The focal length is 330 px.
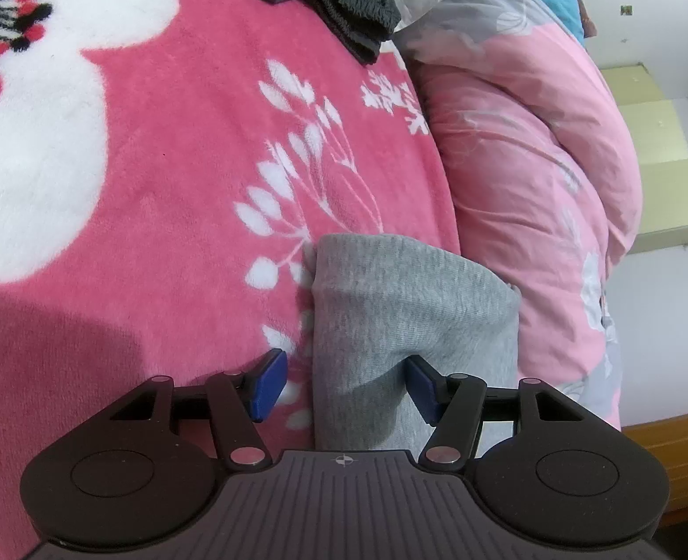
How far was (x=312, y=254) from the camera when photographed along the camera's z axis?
0.557 ft

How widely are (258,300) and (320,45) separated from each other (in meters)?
0.20

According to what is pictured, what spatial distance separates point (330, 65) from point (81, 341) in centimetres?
24.2

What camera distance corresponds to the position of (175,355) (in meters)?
0.10

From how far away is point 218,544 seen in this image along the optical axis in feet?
0.12

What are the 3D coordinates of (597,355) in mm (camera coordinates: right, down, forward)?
(292, 87, 287)

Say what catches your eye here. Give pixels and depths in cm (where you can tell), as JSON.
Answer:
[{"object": "folded grey garment", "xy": [401, 301], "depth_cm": 13.5}, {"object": "pink fleece blanket", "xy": [167, 191], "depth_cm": 10.8}, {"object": "dark garment", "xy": [357, 18], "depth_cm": 21.9}, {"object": "puffy pink quilt", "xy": [521, 168], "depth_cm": 29.6}, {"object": "cream cabinet", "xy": [653, 138]}]

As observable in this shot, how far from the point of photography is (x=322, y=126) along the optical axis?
0.19m

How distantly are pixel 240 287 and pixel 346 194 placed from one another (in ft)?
0.33

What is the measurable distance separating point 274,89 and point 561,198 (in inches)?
11.85

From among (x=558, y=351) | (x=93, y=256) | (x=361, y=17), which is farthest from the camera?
(x=558, y=351)

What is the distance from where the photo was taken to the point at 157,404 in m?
0.07

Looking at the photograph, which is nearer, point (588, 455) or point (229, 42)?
point (588, 455)

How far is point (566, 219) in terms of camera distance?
0.930 ft

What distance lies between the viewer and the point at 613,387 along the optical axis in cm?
32.3

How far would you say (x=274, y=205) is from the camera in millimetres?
152

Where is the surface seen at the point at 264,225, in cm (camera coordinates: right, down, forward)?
(-3.6, -2.5, 14.6)

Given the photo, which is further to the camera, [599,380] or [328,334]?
[599,380]
